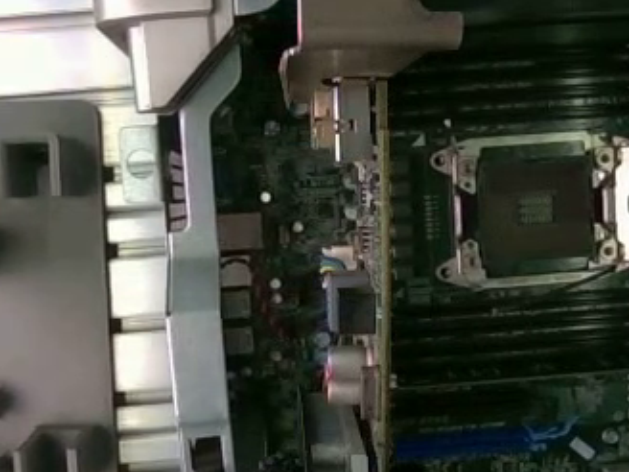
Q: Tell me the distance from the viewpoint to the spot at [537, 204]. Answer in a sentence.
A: In camera coordinates, the spot at [537, 204] has a depth of 37.9 centimetres.
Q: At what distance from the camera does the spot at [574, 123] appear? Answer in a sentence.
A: From the lens, the spot at [574, 123] is about 37.9 centimetres away.
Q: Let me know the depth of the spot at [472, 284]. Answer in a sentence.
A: Looking through the camera, the spot at [472, 284] is about 38.1 centimetres away.
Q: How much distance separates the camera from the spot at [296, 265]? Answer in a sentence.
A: The camera is separated from the spot at [296, 265] by 37.7 centimetres.
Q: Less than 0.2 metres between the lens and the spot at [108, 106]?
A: nope
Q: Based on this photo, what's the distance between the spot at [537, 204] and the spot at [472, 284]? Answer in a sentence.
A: The Euclidean distance from the spot at [537, 204] to the spot at [472, 284] measures 5.1 centimetres.
